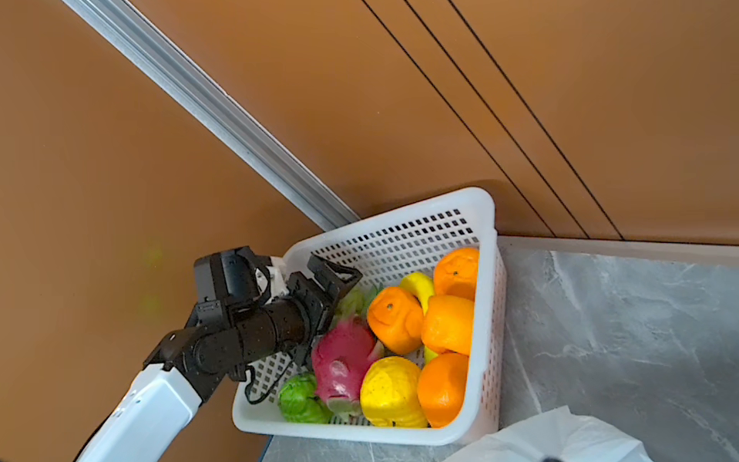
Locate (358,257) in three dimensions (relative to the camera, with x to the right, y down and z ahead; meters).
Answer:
(-0.022, 0.032, 0.744)

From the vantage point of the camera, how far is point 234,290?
566mm

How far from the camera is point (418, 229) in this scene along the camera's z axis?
2.208ft

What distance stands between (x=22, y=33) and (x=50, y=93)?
7.5 cm

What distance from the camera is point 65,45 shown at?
23.52 inches

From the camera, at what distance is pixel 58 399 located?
0.609m

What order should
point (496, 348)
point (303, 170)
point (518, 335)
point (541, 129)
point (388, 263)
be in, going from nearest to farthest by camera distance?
1. point (541, 129)
2. point (496, 348)
3. point (518, 335)
4. point (388, 263)
5. point (303, 170)

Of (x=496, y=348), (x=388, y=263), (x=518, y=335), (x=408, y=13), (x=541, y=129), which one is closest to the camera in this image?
(x=408, y=13)

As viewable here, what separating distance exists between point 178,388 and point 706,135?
0.480m

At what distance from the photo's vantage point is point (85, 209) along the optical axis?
623 millimetres

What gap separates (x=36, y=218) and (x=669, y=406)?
0.675 m

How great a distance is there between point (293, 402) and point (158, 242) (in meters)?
0.273

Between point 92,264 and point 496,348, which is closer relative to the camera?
point 496,348

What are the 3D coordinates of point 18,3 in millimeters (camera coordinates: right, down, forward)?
(-435, -265, 556)

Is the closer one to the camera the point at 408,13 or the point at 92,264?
the point at 408,13

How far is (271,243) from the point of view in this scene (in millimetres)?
821

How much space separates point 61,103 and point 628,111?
61.7 cm

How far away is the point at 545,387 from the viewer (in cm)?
56.4

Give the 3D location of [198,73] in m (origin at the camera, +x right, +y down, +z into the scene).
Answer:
(-0.245, -0.210, 0.692)

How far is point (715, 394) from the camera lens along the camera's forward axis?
0.481 metres

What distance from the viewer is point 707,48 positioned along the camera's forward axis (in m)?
0.391

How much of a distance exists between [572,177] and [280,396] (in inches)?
16.18

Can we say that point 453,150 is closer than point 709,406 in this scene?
No
